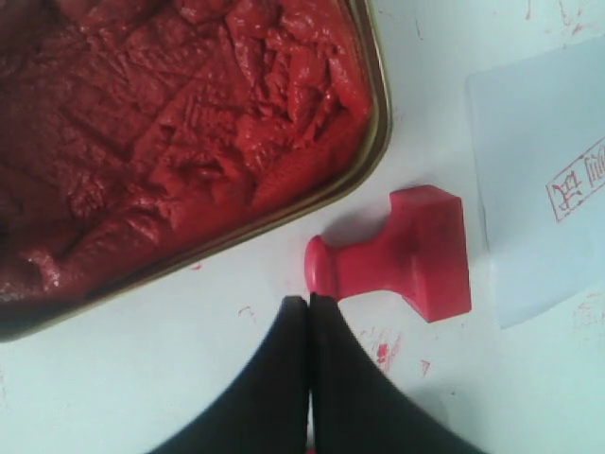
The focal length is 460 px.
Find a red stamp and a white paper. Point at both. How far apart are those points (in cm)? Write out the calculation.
Red stamp: pixel (580, 180), depth: about 19.8 cm
White paper: pixel (536, 108), depth: about 18.1 cm
Gap in the image plane: about 3.8 cm
Depth gap = 19.8 - 18.1 = 1.7 cm
Straight-line distance = sqrt(gap in the image plane^2 + depth gap^2) = sqrt(3.8^2 + 1.7^2) = 4.2 cm
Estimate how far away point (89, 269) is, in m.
0.121
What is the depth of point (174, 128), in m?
0.133
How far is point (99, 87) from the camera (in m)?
0.123
